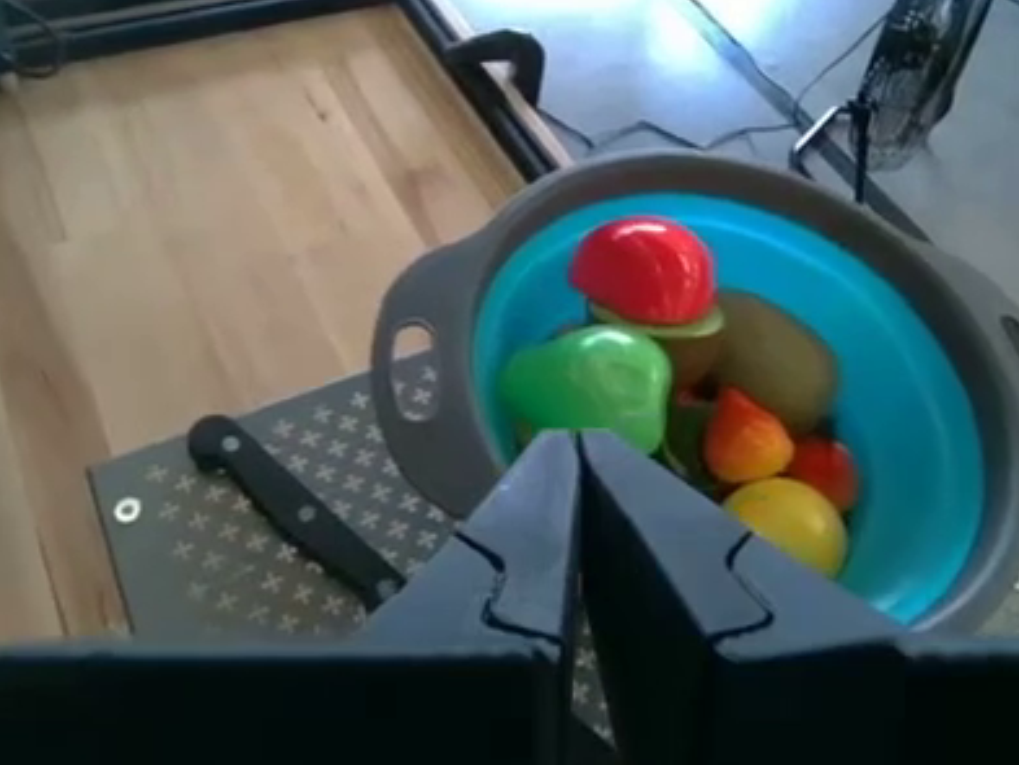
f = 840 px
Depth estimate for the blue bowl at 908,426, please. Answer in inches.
12.4 inches.
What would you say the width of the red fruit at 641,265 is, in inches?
2.1 inches.
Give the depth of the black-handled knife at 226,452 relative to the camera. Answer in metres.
0.307 metres.
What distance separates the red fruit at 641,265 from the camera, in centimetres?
30.4 centimetres.
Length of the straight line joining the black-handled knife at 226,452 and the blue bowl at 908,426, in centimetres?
25.5 centimetres.
